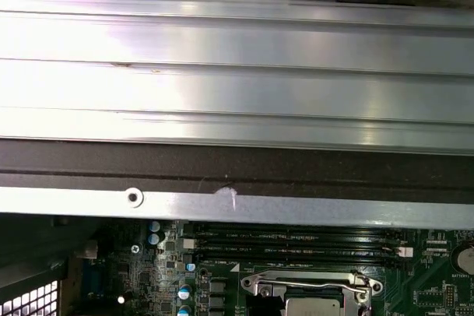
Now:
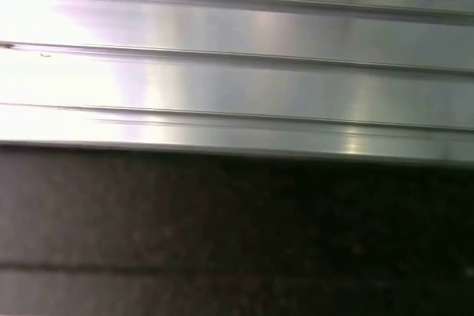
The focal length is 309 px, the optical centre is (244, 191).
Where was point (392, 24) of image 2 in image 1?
[426, 40]
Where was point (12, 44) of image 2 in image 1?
[130, 64]
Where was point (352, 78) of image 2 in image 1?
[394, 84]
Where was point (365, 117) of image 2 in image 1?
[403, 115]
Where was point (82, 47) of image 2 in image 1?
[181, 64]
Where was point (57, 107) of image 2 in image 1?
[162, 112]
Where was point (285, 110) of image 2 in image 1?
[340, 111]
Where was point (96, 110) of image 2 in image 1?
[192, 113]
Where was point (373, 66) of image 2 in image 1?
[411, 74]
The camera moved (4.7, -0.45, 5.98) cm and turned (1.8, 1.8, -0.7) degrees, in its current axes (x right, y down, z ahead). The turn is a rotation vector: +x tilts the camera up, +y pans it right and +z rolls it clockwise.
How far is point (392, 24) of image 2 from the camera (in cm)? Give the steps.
In image 1: (426, 40)
Lens distortion: small
With the camera's turn undone = (426, 40) rotated by (-1.8, -1.8, 0.7) degrees = (412, 56)
Parallax in y = 56 - 24 = 32 px
Pixels from centre = 56 - 191 = -135 px
Depth = (focal length * move down - pixels from centre * move ahead) / parallax = (309 * (-0.45) - (-135) * 5.98) / 32 = (-139.05 - (-807.3)) / 32 = 668.25 / 32 = 20.9 cm
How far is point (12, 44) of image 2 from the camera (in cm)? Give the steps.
In image 1: (130, 64)
Lens distortion: small
With the camera's turn undone = (130, 64) rotated by (-1.8, -1.8, 0.7) degrees = (122, 72)
Parallax in x = 122 - 12 = 110 px
Pixels from centre = 122 - 244 = -122 px
Depth = (focal length * move right - pixels from centre * move ahead) / parallax = (309 * 4.7 - (-122) * 5.98) / 110 = (1452.3 - (-729.56)) / 110 = 2181.86 / 110 = 19.8 cm
